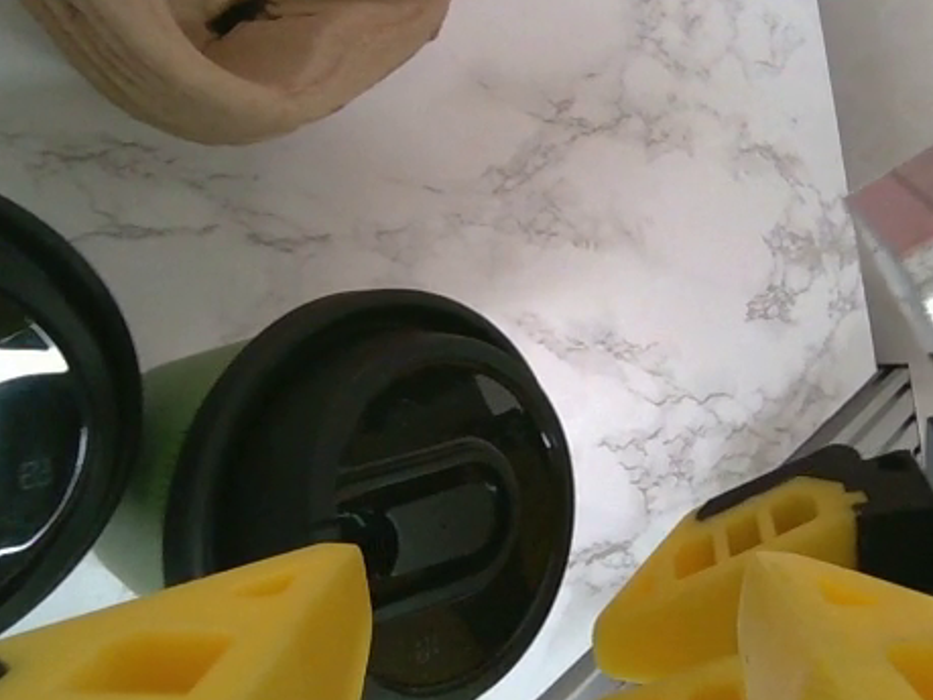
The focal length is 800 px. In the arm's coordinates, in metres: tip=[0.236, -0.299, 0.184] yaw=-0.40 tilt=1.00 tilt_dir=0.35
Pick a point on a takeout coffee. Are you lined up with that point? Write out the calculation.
Takeout coffee: pixel (381, 515)
Going straight down, the gripper lands at: (333, 543)
Gap right in the picture: about 0.011 m
Gap up in the picture: about 0.002 m
Picture right, in the arm's axes = (cos(yaw), sin(yaw)) = (cos(-0.40), sin(-0.40)) = (0.921, -0.389)
Picture up, in the arm's axes = (-sin(yaw), cos(yaw)) = (0.389, 0.921)
Move = gap right * picture right + gap up * picture up = 0.011 * (0.921, -0.389) + 0.002 * (0.389, 0.921) = (0.011, -0.002) m
Target = tip + move = (0.236, -0.299) + (0.011, -0.002) = (0.247, -0.301) m
Distance to move = sqrt(0.011^2 + (-0.002)^2) = 0.011 m
Lined up (within 0.02 m)? 0.011 < 0.02, so yes
